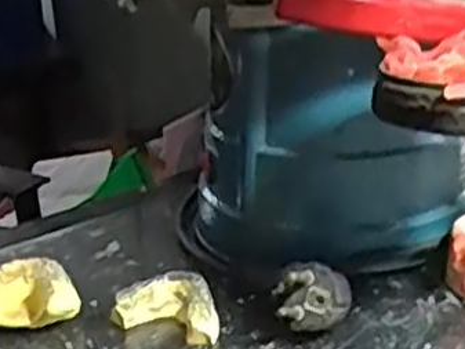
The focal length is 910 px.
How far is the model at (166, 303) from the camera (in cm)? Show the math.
Opposite edges: (114, 297), (220, 322)
Physical span ≈ 6.0 cm
Span in pixels = √((220 - 114)² + (322 - 297)²) = 109 px
Distance = focal length · physical span / span in pixels = 910 · 6.0 / 109 = 50.1 cm
